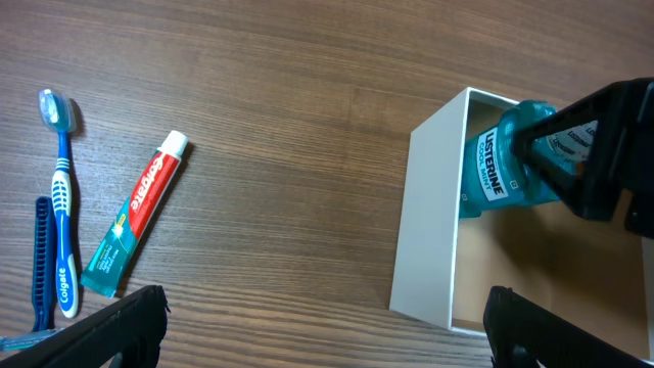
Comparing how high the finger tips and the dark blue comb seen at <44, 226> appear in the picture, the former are lower.
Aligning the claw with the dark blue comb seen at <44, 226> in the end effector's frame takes 0.23 m left and 0.07 m down.
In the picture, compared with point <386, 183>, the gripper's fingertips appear lower.
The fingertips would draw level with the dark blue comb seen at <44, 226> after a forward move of 0.15 m.
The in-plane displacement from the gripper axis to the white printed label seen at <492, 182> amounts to 0.12 m right and 0.04 m down.
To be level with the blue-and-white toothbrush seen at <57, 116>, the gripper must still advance 0.20 m.
